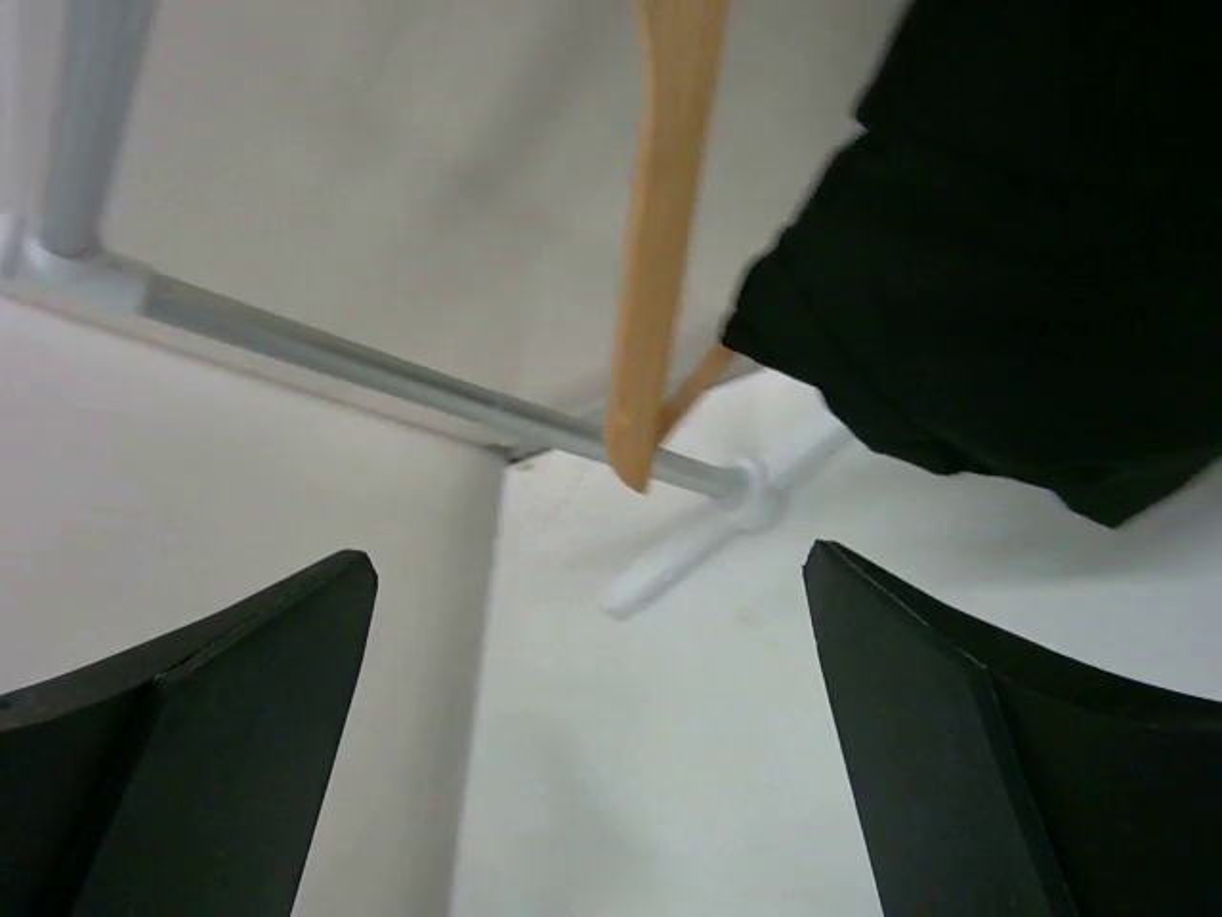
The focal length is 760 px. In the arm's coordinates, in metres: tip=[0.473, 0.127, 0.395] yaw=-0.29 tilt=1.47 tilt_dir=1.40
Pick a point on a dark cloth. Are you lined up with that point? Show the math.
Dark cloth: pixel (990, 285)
Going straight down, the gripper lands at: (1214, 751)
Offset right in the image ≈ 0.049 m (measured parallel to the ground, though from here the point appears left of the landing spot)
Offset up in the image ≈ 0.111 m
Image right, in the arm's axes = (cos(yaw), sin(yaw)) = (cos(-0.29), sin(-0.29)) = (0.958, -0.286)
Image up, in the arm's axes = (-sin(yaw), cos(yaw)) = (0.286, 0.958)
Move = offset right × image right + offset up × image up = 0.049 × (0.958, -0.286) + 0.111 × (0.286, 0.958) = (0.079, 0.092) m
Goal = tip + move = (0.473, 0.127) + (0.079, 0.092) = (0.552, 0.219) m
Distance to move = √(0.079² + 0.092²) = 0.121 m
Lined up (within 0.02 m)? 0.121 ≥ 0.02, so no
